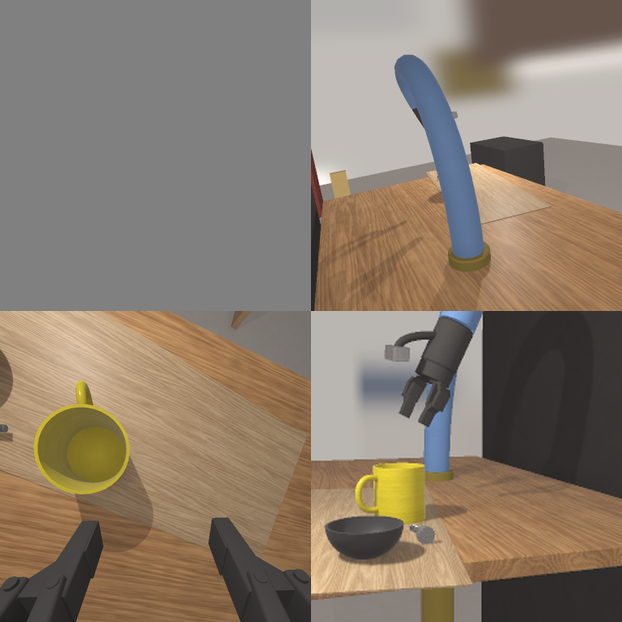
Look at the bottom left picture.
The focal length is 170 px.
what sideways move puts the gripper in line with the mug in cm?
Answer:
10.0 left
how much further does the gripper need to advance to be level with the mug
Report lengths in cm. Leave out the unit.
Answer:
15.5
The mug: how far above or below the gripper axis, as the wrist camera sees it in cm?
Answer:
0.4 up
